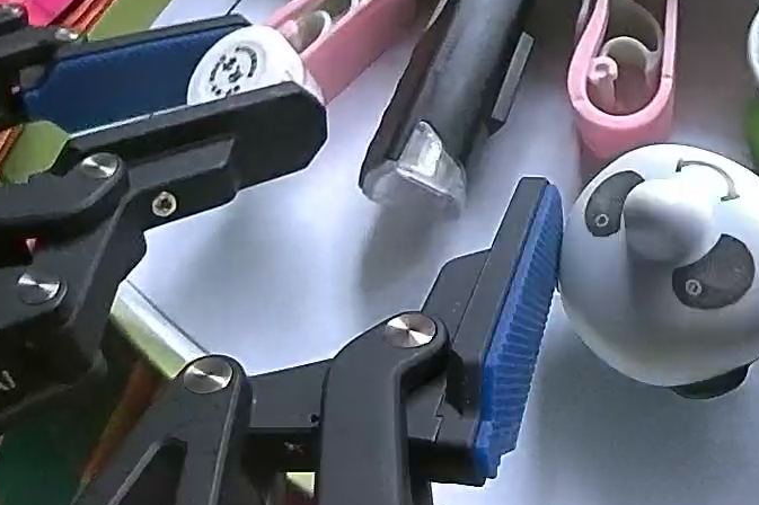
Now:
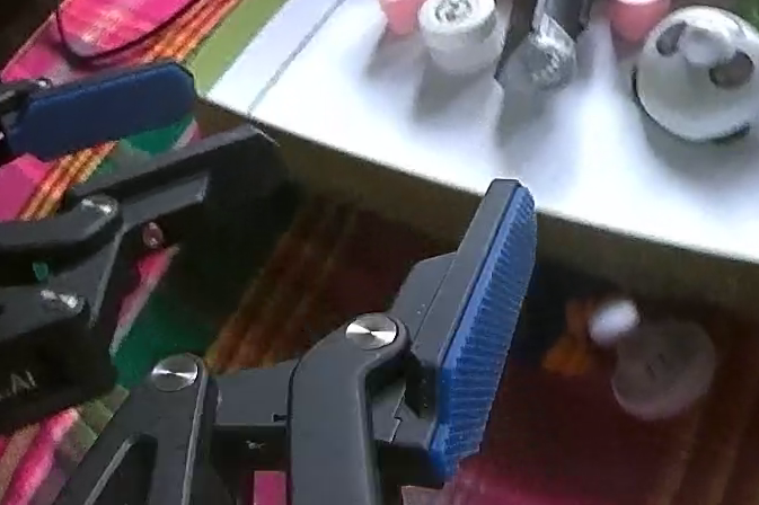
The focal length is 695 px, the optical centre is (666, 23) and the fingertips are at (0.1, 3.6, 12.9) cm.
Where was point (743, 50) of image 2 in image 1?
[734, 232]
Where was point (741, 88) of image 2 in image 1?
[728, 309]
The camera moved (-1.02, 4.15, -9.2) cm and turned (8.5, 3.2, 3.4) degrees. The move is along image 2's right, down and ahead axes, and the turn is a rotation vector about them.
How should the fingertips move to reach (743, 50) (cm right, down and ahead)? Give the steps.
Match in image 1: (734, 232)
Lens distortion: small
Without the rotation = (734, 232) rotated by (-8.5, -3.2, -3.4) degrees = (714, 346)
Shift in y = 346 - 50 = 296 px
Pixels from centre = 346 - 23 = 323 px
Depth = (focal length × move down - pixels from centre × move ahead) / shift = (695 × 4.15 - 323 × (-9.2)) / 296 = (2884.25 - (-2971.6)) / 296 = 5855.85 / 296 = 19.8 cm
Right of the camera = (x - centre x) × depth / focal length = (743 - 666) × 19.8 / 695 = 2.2 cm
Down from the camera = (y - centre y) × depth / focal length = (50 - 23) × 19.8 / 695 = 0.8 cm
From the fingertips = (right, down, depth) - fingertips = (2.2, 0.8, 19.8) - (0.1, 3.6, 12.9) = (2.1, -2.8, 6.9) cm
Is that point where the fingertips would close? no
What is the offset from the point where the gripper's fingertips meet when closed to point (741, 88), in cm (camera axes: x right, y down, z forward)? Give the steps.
Match in image 1: (728, 309)
Lens distortion: noticeable, but triangulation still works here
Without the rotation = (728, 309) rotated by (-8.5, -3.2, -3.4) degrees = (713, 433)
Shift in y = 433 - 88 = 345 px
Pixels from centre = 433 - 23 = 410 px
Depth = (focal length × move down - pixels from centre × move ahead) / shift = (695 × 4.15 - 410 × (-9.2)) / 345 = (2884.25 - (-3772)) / 345 = 6656.25 / 345 = 19.3 cm
Right of the camera = (x - centre x) × depth / focal length = (741 - 666) × 19.3 / 695 = 2.1 cm
Down from the camera = (y - centre y) × depth / focal length = (88 - 23) × 19.3 / 695 = 1.8 cm
From the fingertips = (right, down, depth) - fingertips = (2.1, 1.8, 19.3) - (0.1, 3.6, 12.9) = (2.0, -1.8, 6.4) cm
Is that point where the fingertips would close? no
